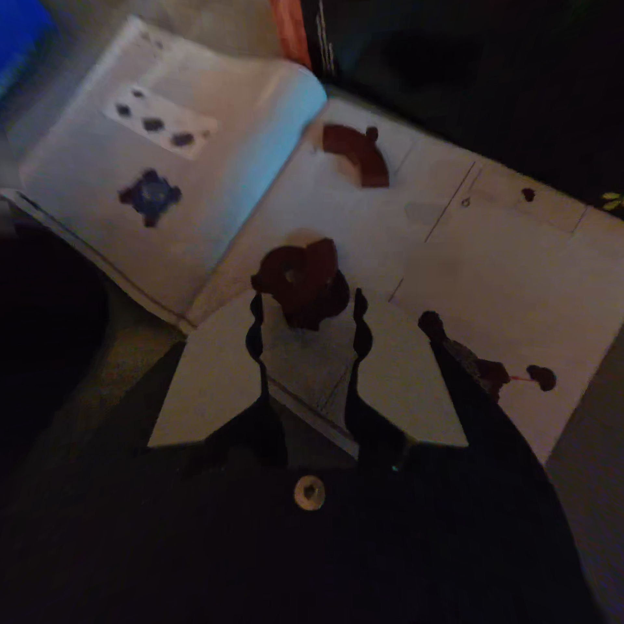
[request] Checking: how far is the open white booklet located at 338,219 from the surface at 20,465?
(A) 977 millimeters (B) 495 millimeters (C) 250 millimeters
[reply] C
[request] Depth reading at the surface at 20,465?
(A) 361 millimeters (B) 111 millimeters (C) 244 millimeters (D) 165 millimeters
[reply] D
[request] depth check: the surface at 74,123 vs the open white booklet located at 338,219, which is farther
(A) the open white booklet located at 338,219 (B) the surface at 74,123
[reply] B
